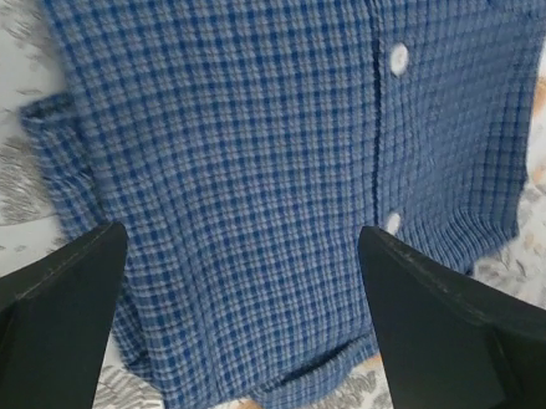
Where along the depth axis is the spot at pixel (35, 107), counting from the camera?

About 18.8 centimeters

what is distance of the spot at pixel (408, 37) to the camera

About 21.8 centimeters

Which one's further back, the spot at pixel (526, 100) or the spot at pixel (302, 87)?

The spot at pixel (526, 100)

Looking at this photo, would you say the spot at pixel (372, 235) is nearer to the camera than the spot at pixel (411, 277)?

No

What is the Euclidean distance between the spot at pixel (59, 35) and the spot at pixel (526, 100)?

About 26.4 centimeters

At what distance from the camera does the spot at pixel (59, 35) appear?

About 16.7 centimeters

